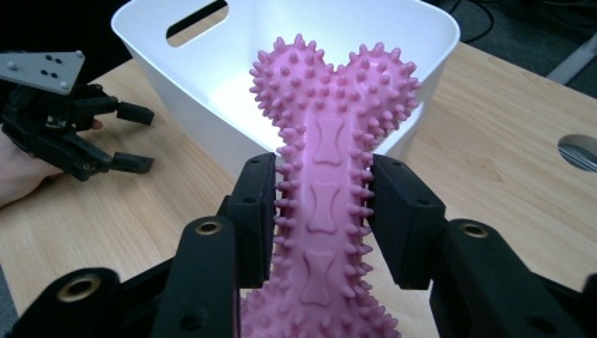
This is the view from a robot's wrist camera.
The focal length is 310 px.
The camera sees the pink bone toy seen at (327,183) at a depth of 9.2 cm.
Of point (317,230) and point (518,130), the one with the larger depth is point (518,130).
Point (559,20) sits 140.4 cm from the camera.
